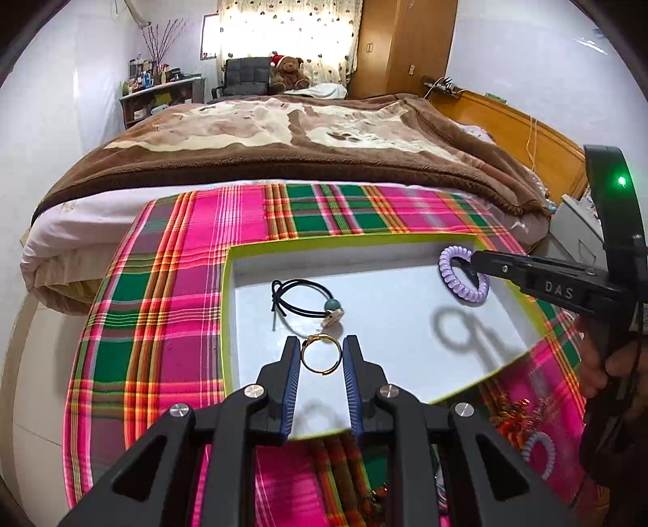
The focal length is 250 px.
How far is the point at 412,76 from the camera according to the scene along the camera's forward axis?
137.7cm

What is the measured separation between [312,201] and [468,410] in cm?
29.7

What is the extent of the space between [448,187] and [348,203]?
35.3cm

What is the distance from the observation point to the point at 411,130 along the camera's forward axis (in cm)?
110.2

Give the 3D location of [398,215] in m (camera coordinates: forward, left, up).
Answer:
(0.318, -0.106, 0.086)

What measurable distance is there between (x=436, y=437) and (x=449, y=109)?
6.812ft

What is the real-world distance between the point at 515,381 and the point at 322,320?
195 mm

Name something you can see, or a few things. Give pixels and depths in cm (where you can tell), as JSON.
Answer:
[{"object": "bead", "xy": [300, 300], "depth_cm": 20.4}, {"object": "pale spiral tie", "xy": [541, 450]}, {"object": "brown blanket", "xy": [284, 154], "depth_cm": 44.6}, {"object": "thin gold ring", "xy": [322, 371]}]

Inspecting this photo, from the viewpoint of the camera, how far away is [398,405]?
6.9 cm

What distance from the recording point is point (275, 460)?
12.0cm

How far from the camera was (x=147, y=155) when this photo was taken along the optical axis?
482mm

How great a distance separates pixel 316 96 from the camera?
177.0 centimetres

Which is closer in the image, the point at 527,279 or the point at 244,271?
the point at 527,279

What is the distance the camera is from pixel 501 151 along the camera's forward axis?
2.374 ft

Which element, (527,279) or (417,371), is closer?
(527,279)

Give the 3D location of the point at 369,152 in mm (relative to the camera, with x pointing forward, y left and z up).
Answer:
(634, -142, 359)

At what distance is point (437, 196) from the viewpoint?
1.240 ft

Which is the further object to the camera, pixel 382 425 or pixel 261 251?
pixel 261 251
